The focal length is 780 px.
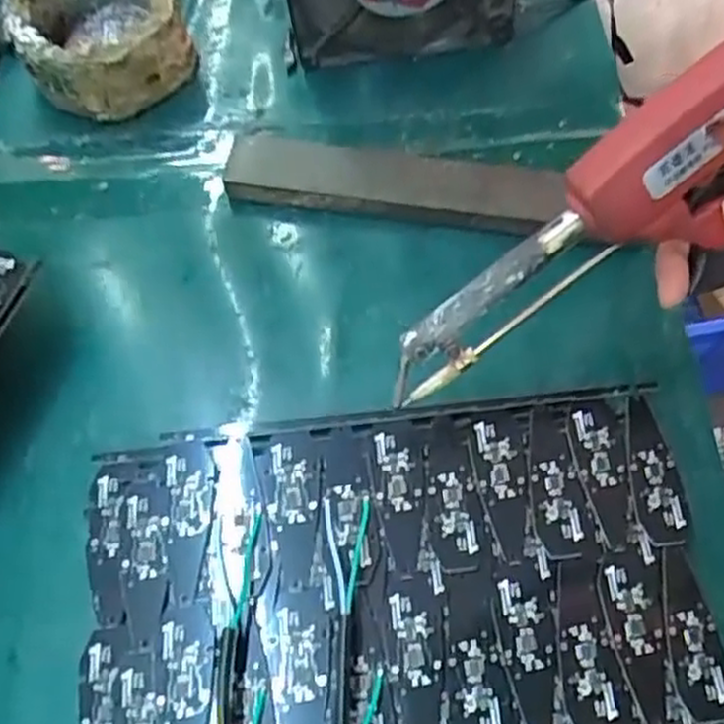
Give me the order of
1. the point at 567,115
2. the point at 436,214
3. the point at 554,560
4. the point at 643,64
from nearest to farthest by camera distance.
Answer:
the point at 554,560 < the point at 436,214 < the point at 567,115 < the point at 643,64

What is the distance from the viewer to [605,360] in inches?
13.71

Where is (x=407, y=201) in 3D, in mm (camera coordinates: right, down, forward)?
(24, -78, 389)

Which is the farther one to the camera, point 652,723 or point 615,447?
point 615,447

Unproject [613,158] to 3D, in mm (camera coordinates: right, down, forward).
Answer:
(89, -71, 269)

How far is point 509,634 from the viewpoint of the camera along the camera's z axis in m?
0.30

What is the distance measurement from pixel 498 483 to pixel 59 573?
18.6 cm

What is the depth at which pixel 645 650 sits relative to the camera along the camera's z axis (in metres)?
0.29

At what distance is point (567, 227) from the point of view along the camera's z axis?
0.28 metres

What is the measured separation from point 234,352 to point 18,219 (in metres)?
0.13

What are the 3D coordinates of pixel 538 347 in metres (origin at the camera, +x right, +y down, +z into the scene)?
(0.081, -0.006, 0.350)

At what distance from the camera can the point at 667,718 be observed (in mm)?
278

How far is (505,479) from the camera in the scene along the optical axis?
0.33 meters

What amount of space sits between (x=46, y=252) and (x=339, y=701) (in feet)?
0.82

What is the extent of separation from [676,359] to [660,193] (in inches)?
4.05

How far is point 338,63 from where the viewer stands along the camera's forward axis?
45.1 cm

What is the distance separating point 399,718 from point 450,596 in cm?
4.9

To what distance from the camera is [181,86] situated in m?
0.44

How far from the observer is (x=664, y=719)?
0.28 m

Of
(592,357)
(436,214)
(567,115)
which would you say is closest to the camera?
(592,357)

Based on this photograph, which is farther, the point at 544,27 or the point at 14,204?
the point at 544,27

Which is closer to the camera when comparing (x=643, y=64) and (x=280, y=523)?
(x=280, y=523)

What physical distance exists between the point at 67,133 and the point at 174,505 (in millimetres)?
221
